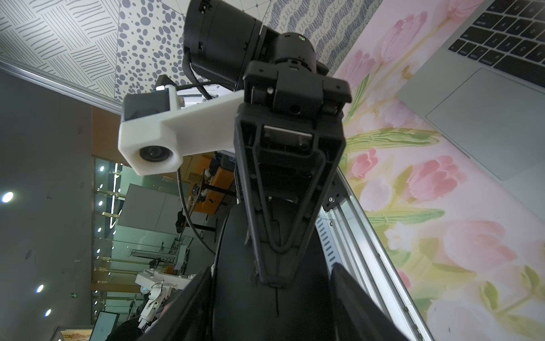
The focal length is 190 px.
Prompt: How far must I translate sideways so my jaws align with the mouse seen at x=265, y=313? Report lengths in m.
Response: Left 0.002 m.

